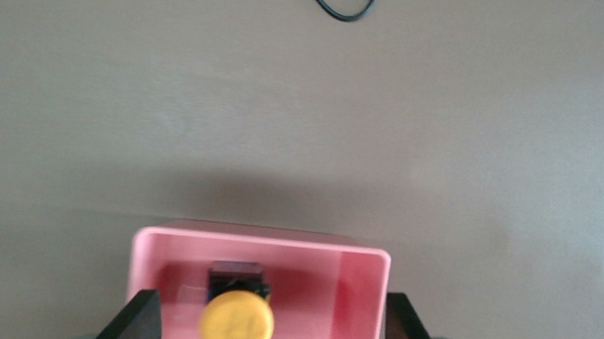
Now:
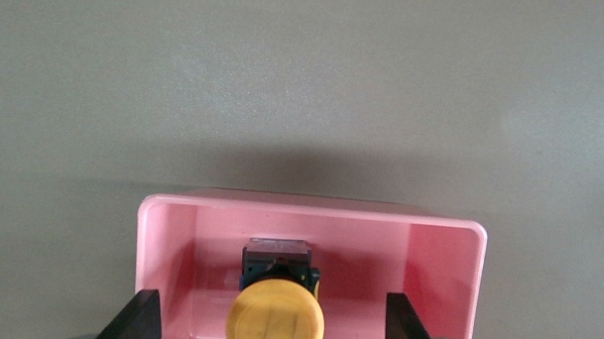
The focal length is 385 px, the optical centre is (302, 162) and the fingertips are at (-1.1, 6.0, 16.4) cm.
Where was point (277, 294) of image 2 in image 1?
[238, 302]
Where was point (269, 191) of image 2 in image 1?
[230, 223]
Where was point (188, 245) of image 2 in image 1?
[164, 266]
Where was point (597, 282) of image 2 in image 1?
[481, 296]
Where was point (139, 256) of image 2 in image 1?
[132, 274]
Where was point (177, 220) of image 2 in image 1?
[158, 246]
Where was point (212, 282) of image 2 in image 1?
[181, 297]
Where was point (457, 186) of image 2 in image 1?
[378, 221]
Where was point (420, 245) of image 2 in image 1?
[347, 267]
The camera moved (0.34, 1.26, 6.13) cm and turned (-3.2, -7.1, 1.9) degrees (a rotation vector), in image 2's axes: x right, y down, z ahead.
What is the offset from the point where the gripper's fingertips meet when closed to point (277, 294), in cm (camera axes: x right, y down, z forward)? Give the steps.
In image 1: (238, 302)
Lens distortion: small
Without the rotation = (238, 302) rotated by (3.2, 7.1, -1.9) degrees = (291, 278)
Disparity in y = 278 - 294 = -16 px
Pixels from centre = 278 - 162 = 116 px
Depth = (focal length * move down - pixels from centre * move ahead) / disparity = (385 * 1.26 - 116 * 6.13) / (-16) = (485.1 - 711.08) / (-16) = -225.98 / (-16) = 14.1 cm
Right of the camera = (x - centre x) * depth / focal length = (277 - 302) * 14.1 / 385 = -0.9 cm
Down from the camera = (y - centre y) * depth / focal length = (294 - 162) * 14.1 / 385 = 4.8 cm
From the fingertips = (right, down, depth) - fingertips = (-0.9, 4.8, 14.1) - (-1.1, 6.0, 16.4) = (0.2, -1.2, -2.3) cm
Between the fingers? maybe
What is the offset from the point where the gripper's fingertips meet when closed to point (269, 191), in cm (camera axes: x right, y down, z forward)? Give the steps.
In image 1: (230, 223)
Lens distortion: small
Without the rotation = (230, 223) rotated by (3.2, 7.1, -1.9) degrees = (281, 202)
Disparity in x = 281 - 269 = 12 px
Pixels from centre = 281 - 302 = -21 px
Depth = (focal length * move right - pixels from centre * move ahead) / disparity = (385 * 0.34 - (-21) * 6.13) / 12 = (130.9 - (-128.73)) / 12 = 259.63 / 12 = 21.6 cm
Right of the camera = (x - centre x) * depth / focal length = (269 - 302) * 21.6 / 385 = -1.9 cm
Down from the camera = (y - centre y) * depth / focal length = (191 - 162) * 21.6 / 385 = 1.6 cm
From the fingertips = (right, down, depth) - fingertips = (-1.9, 1.6, 21.6) - (-1.1, 6.0, 16.4) = (-0.8, -4.4, 5.2) cm
Between the fingers? no
